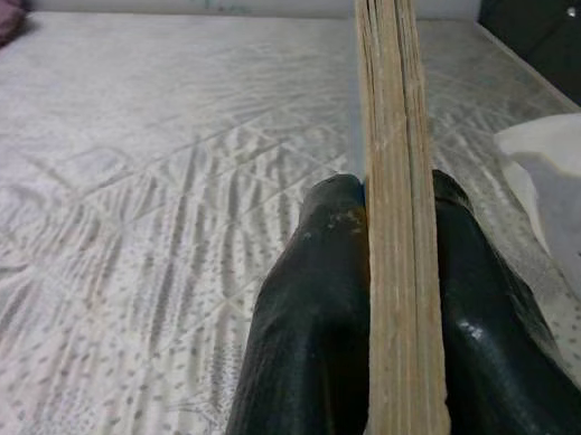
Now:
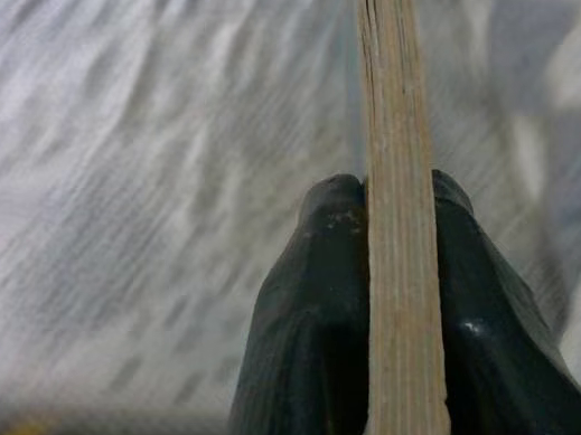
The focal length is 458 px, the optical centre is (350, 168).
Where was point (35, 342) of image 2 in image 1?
out of view
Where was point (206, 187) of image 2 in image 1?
out of view
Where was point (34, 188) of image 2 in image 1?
out of view
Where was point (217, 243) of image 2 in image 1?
out of view
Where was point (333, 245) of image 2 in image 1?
on the gripper
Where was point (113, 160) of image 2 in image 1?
out of view
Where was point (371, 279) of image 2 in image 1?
on the gripper
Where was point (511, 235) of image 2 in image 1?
out of view
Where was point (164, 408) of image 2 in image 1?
out of view
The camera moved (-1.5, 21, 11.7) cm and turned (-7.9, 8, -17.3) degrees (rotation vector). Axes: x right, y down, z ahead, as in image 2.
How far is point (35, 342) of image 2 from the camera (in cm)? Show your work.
Match in image 1: out of view, so can't triangulate
Depth by eye ~ 19.8 cm
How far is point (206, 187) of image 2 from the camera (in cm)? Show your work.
Match in image 1: out of view, so can't triangulate
Depth by eye ~ 28.2 cm
